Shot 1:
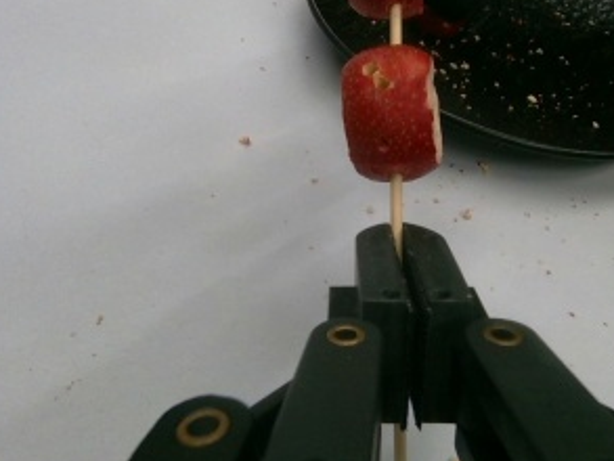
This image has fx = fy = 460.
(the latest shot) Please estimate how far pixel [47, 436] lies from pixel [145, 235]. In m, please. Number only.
0.062

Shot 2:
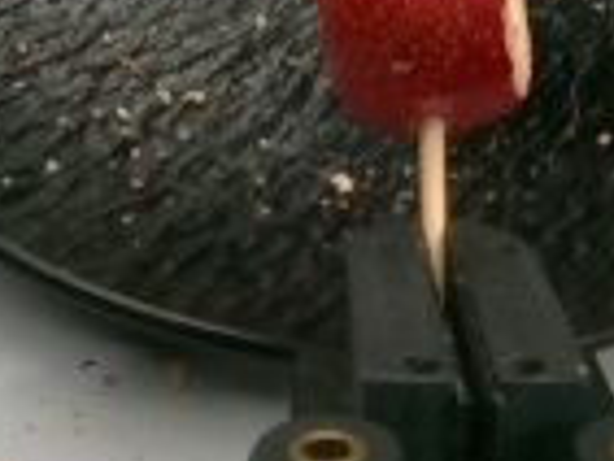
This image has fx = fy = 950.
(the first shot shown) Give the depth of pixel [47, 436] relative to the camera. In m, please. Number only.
0.116

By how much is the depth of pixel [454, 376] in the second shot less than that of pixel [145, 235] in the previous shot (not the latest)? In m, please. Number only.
0.074

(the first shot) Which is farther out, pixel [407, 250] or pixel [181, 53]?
pixel [181, 53]

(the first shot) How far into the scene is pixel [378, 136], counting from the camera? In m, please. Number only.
0.088

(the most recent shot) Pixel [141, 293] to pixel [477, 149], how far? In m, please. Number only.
0.081

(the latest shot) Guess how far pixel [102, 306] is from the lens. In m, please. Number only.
0.134

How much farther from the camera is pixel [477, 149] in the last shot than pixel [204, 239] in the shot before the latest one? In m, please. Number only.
0.034

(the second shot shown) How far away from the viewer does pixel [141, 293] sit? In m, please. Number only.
0.136

